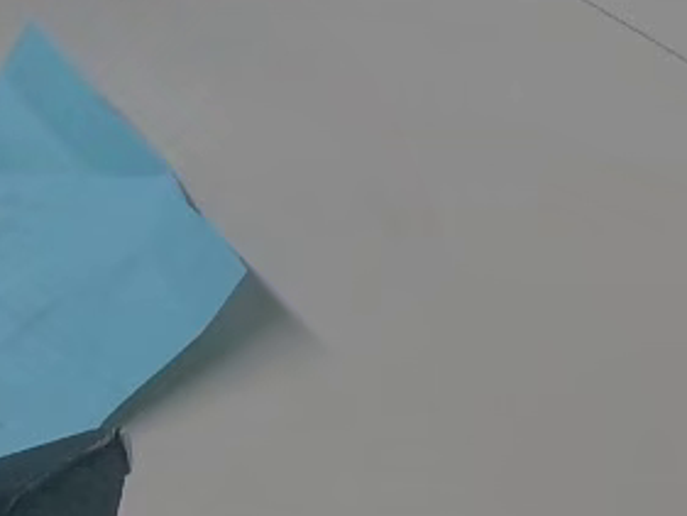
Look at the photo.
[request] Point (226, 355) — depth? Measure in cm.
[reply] 23.3 cm
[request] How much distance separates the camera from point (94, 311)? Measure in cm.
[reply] 23.9 cm
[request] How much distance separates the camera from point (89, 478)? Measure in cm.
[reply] 8.8 cm
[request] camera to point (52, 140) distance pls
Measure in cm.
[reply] 27.9 cm
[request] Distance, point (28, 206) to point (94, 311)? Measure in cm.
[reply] 4.3 cm
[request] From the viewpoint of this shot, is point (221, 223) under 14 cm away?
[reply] no
